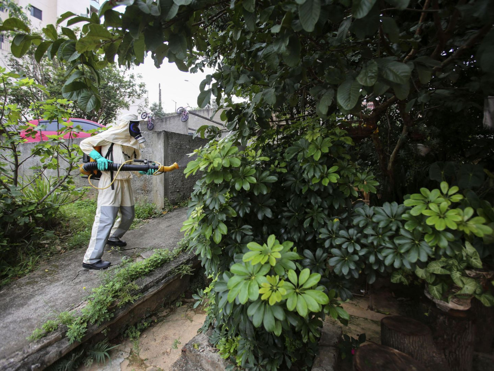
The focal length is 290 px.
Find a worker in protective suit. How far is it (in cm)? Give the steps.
Location: (118, 191)
Edges: (100, 268), (122, 116)
Size in pixels = √((122 − 100)² + (268 − 116)²) = 154 px
Real size ≈ 171.6 cm
Depth = focal length × real size ÷ size in pixels = 290 × 171.6 ÷ 154 = 323.1 cm
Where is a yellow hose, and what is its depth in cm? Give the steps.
Location: (132, 160)
Edges: (88, 181), (177, 164)
Size in pixels = √((177 − 88)² + (181 − 164)²) = 91 px
Real size ≈ 93.9 cm
Depth = focal length × real size ÷ size in pixels = 290 × 93.9 ÷ 91 = 299.2 cm
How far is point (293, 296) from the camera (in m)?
1.456
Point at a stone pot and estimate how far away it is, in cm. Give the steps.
Location: (452, 303)
Edges: (423, 293), (471, 304)
Size in pixels = √((471 − 423)² + (304 − 293)²) = 49 px
Real size ≈ 31.7 cm
Depth = focal length × real size ÷ size in pixels = 290 × 31.7 ÷ 49 = 187.6 cm
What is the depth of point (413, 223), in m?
1.552
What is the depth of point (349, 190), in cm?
191.6
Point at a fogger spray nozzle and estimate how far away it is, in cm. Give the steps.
Location: (126, 167)
Edges: (79, 168), (178, 167)
Size in pixels = √((178 − 79)² + (168 − 167)²) = 99 px
Real size ≈ 107.8 cm
Depth = focal length × real size ÷ size in pixels = 290 × 107.8 ÷ 99 = 315.8 cm
